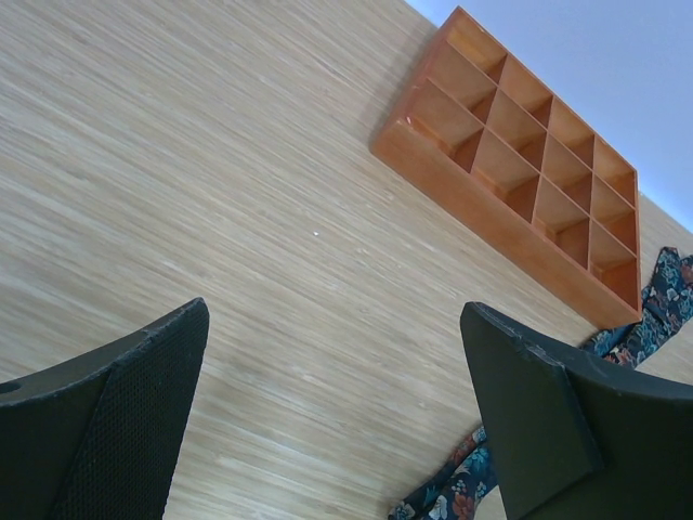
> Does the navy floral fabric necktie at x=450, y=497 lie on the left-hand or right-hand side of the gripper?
Right.
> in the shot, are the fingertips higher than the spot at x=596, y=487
Yes.
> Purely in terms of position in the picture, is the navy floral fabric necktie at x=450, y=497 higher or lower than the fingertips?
Lower.
